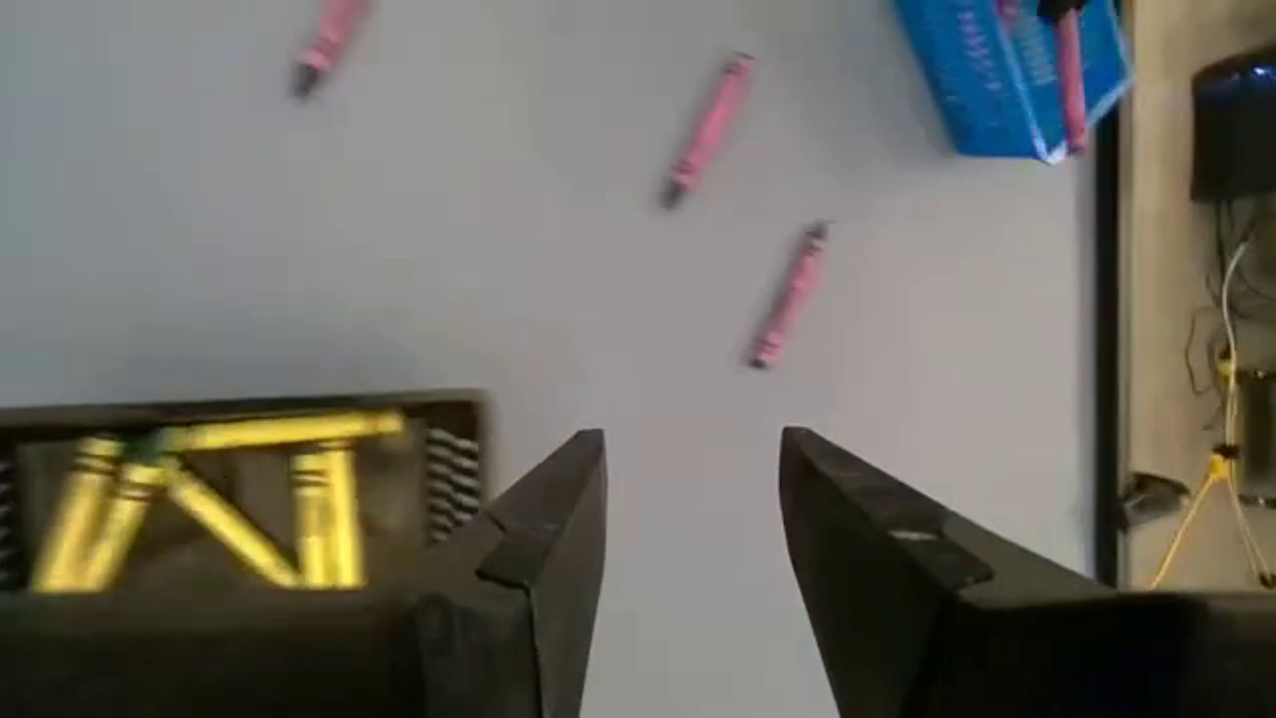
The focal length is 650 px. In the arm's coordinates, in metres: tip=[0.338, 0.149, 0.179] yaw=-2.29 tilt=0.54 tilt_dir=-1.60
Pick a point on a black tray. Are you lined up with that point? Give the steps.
Black tray: at (455, 455)
Where the gripper would land: (482, 390)
Offset right in the picture ≈ -0.017 m
Offset up in the picture ≈ -0.022 m
Picture right, in the arm's axes = (cos(yaw), sin(yaw)) = (cos(-2.29), sin(-2.29)) = (-0.659, -0.752)
Picture up, in the arm's axes = (-sin(yaw), cos(yaw)) = (0.752, -0.659)
Move = offset right · picture right + offset up · picture up = -0.017 · (-0.659, -0.752) + (-0.022) · (0.752, -0.659) = (-0.005, 0.027) m
Target = tip + move = (0.338, 0.149) + (-0.005, 0.027) = (0.333, 0.176) m
Distance to move = √((-0.005)² + 0.027²) = 0.027 m
Lined up (within 0.02 m)? 0.027 ≥ 0.02, so no
